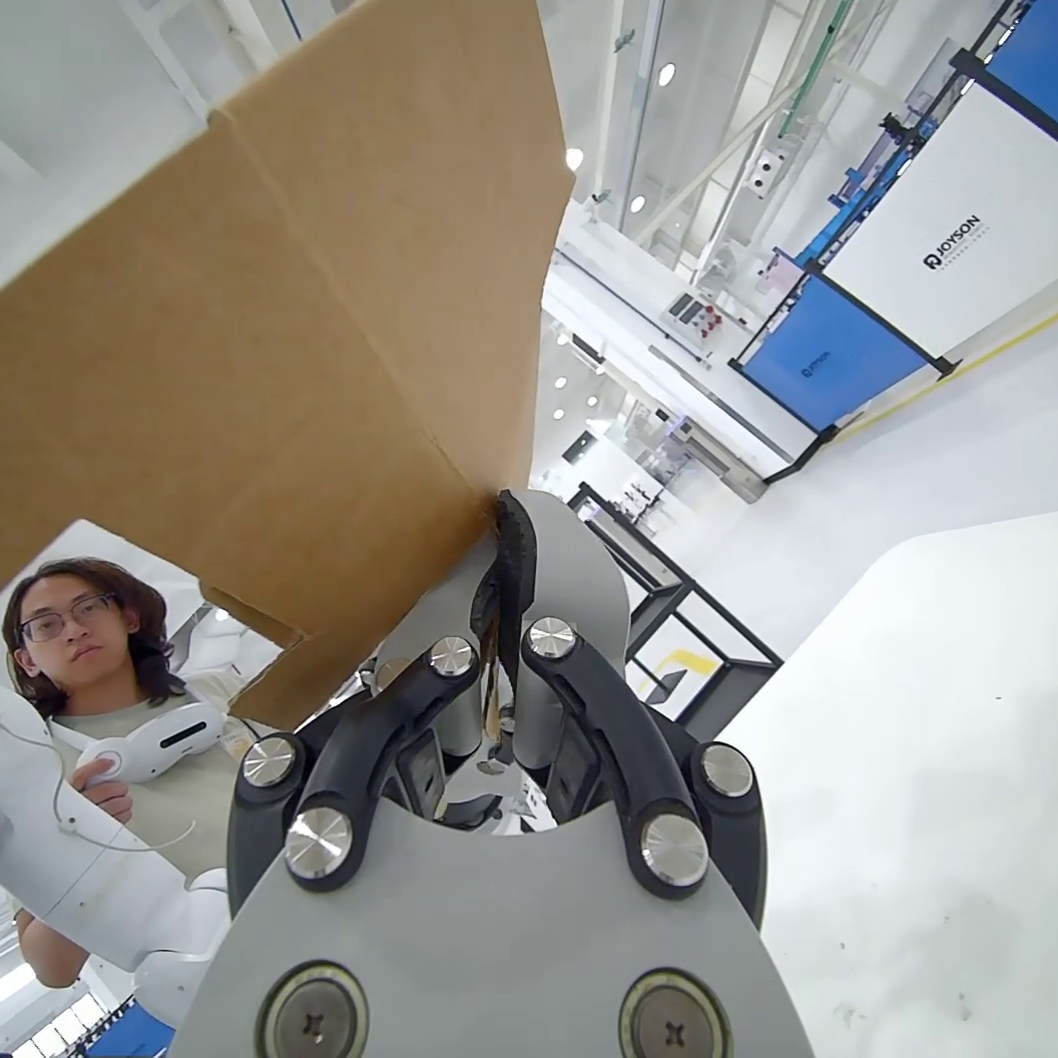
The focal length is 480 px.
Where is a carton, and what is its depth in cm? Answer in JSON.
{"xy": [251, 303], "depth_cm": 6.1}
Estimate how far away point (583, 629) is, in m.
0.092
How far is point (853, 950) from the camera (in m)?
0.250
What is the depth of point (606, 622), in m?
0.093
